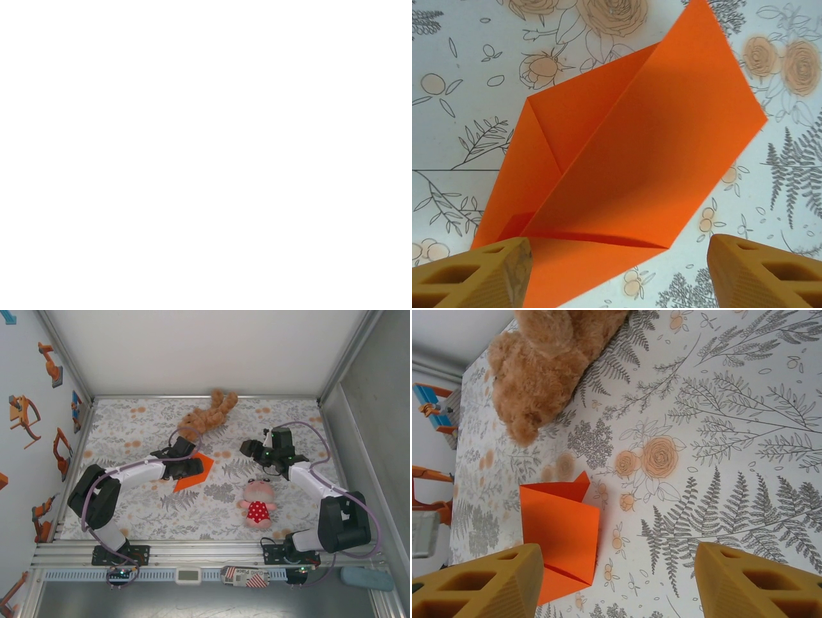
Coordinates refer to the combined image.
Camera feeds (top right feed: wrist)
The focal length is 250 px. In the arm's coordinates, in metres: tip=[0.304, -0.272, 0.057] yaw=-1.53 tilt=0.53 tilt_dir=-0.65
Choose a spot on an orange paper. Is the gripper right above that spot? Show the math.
Orange paper: pixel (630, 160)
Going straight down, the gripper lands at: (600, 226)
Offset right in the image ~ 0.011 m
Offset up in the image ~ 0.031 m
Image right, in the arm's axes = (cos(yaw), sin(yaw)) = (cos(-1.53), sin(-1.53)) = (0.041, -0.999)
Image up, in the arm's axes = (-sin(yaw), cos(yaw)) = (0.999, 0.041)
Move = offset right * image right + offset up * image up = 0.011 * (0.041, -0.999) + 0.031 * (0.999, 0.041) = (0.031, -0.010) m
Goal = tip + move = (0.304, -0.272) + (0.031, -0.010) = (0.335, -0.282) m
Distance to move = sqrt(0.031**2 + (-0.010)**2) = 0.033 m
Lined up (within 0.02 m)? 0.033 >= 0.02, so no
